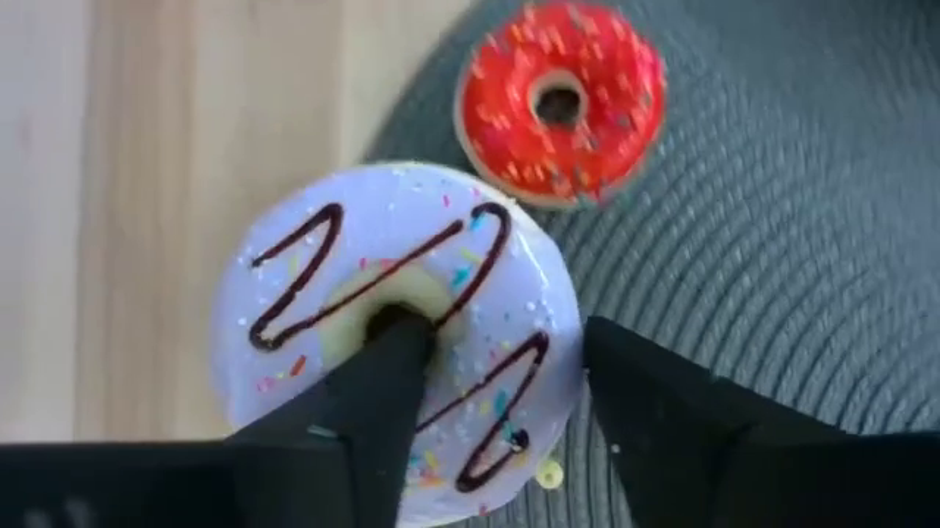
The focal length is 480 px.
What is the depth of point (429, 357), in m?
0.098
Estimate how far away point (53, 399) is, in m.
0.134
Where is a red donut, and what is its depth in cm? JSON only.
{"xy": [560, 109], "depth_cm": 10.6}
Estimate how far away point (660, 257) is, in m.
0.121
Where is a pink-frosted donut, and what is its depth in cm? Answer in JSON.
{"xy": [400, 233], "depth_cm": 9.8}
